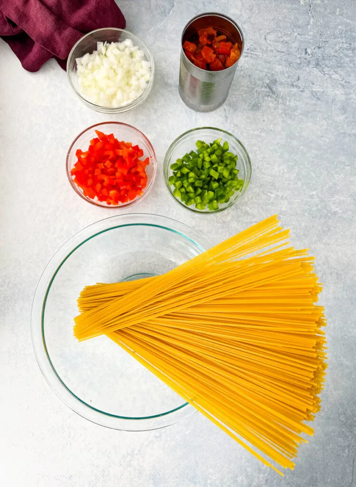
<question>From the camera's point of view, is the large glass bowl located at (101, 357) more than 160 cm away? (Y/N)</question>
<answer>N.</answer>
<question>How far into the scene is the bowl of diced red pepper located at (111, 164), counting from the camera in centimetres? Reply in plain English.</question>
<answer>The bowl of diced red pepper located at (111, 164) sits about 73.9 cm away.</answer>
<question>please estimate depth for the surface at (255, 95)
(Unit: centimetres) Reply in plain English.</question>
<answer>It's roughly 79.2 cm from the lens.</answer>
